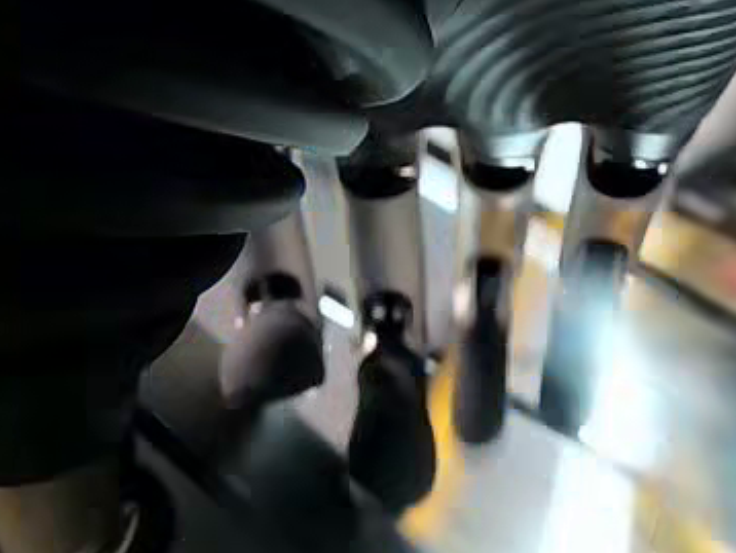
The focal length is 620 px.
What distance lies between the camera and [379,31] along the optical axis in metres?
0.076

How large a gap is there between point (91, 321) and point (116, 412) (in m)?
0.018

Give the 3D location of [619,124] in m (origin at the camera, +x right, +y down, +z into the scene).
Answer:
(0.038, -0.022, 0.096)

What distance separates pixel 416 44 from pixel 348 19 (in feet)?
0.040

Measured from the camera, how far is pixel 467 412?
0.138 metres

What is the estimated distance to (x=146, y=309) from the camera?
7.5 centimetres

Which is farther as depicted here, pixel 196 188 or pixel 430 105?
pixel 430 105

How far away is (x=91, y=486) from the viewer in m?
0.084

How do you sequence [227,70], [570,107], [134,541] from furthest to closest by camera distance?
[134,541]
[570,107]
[227,70]

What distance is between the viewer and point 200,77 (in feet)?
0.205

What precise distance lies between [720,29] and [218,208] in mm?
64

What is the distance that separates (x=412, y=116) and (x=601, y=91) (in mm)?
28

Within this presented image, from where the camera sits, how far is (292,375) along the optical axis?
0.381 ft

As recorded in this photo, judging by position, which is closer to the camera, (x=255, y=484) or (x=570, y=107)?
(x=570, y=107)

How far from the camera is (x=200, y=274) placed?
0.269 feet

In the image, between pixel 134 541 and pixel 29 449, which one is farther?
pixel 134 541

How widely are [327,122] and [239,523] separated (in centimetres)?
10.7

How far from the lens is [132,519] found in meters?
0.104

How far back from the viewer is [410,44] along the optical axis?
0.264 ft

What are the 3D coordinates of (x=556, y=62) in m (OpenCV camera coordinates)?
(0.025, -0.028, 0.086)

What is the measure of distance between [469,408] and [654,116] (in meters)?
0.071

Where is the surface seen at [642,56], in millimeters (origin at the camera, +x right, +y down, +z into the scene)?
(35, -27, 82)

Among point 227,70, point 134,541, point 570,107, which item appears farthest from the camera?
point 134,541
